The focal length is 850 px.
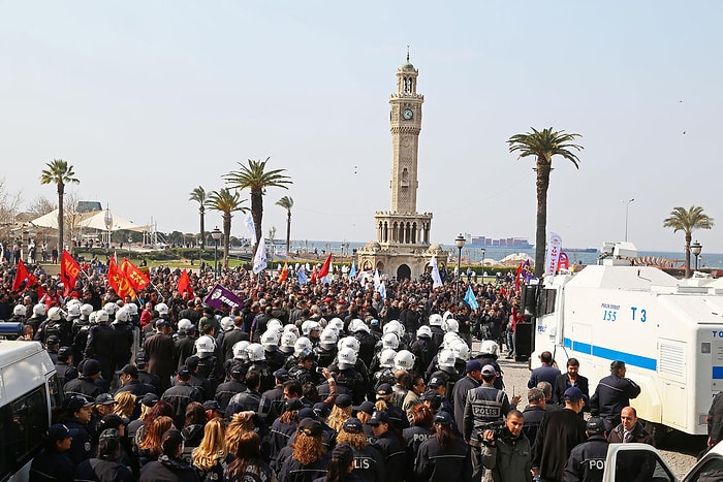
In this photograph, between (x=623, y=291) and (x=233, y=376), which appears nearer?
(x=233, y=376)

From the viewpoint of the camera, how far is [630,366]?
14211 mm

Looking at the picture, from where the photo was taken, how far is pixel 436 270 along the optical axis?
39.1 meters

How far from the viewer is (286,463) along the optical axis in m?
7.40

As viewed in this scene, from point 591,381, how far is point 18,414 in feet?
35.4

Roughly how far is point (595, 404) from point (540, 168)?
127 feet

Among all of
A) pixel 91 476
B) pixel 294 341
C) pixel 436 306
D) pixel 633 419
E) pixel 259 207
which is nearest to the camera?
pixel 91 476

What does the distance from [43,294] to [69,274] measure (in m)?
3.69

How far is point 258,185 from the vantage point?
59.5 meters

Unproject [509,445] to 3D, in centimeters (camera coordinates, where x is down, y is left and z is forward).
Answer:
(195, -141, 814)

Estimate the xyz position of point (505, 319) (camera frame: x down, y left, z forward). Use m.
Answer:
(2.49, -4.57, 27.11)

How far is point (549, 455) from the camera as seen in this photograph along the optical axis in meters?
8.95

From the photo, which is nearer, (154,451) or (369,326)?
(154,451)

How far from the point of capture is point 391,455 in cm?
796

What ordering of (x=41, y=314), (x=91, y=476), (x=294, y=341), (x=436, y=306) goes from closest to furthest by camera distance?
(x=91, y=476), (x=294, y=341), (x=41, y=314), (x=436, y=306)

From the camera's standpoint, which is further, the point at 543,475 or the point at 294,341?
the point at 294,341

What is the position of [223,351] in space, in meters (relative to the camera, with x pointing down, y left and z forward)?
(1.89, 2.36, 14.64)

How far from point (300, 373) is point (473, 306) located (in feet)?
63.0

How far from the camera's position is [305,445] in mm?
7172

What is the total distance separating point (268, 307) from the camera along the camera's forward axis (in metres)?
19.2

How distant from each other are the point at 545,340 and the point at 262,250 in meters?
19.4

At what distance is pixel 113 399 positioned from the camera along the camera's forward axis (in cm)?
900

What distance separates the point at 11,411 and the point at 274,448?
247 centimetres
